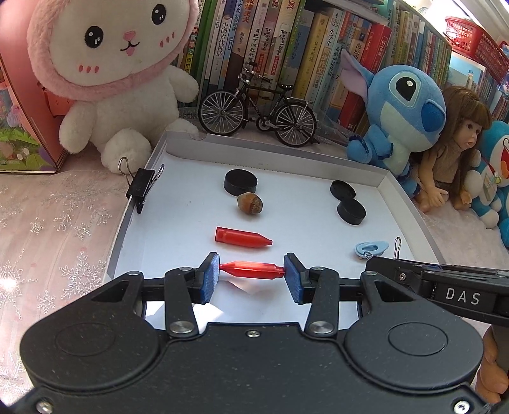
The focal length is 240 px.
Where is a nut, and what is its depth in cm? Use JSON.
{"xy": [250, 203], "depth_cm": 21.0}
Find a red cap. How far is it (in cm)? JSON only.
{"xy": [252, 269], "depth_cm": 15.5}
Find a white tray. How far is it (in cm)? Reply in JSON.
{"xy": [318, 156], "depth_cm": 27.6}
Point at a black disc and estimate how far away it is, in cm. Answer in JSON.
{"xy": [240, 182], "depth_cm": 23.5}
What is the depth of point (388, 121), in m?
0.270
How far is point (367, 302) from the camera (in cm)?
7.3
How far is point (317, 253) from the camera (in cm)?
20.5
